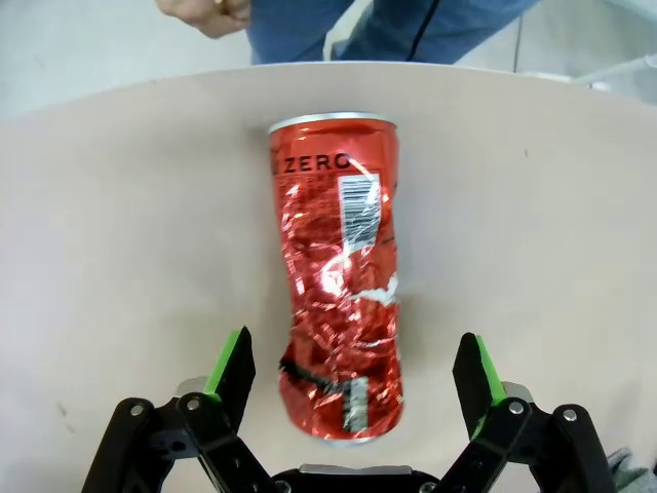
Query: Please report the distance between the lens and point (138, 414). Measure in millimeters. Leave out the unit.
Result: 87
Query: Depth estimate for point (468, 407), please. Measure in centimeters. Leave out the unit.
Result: 11.5
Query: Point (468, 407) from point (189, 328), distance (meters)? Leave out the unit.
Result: 0.127
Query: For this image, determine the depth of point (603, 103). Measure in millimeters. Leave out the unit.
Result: 177
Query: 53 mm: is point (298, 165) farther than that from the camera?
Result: Yep.
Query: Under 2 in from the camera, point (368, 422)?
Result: Nope.
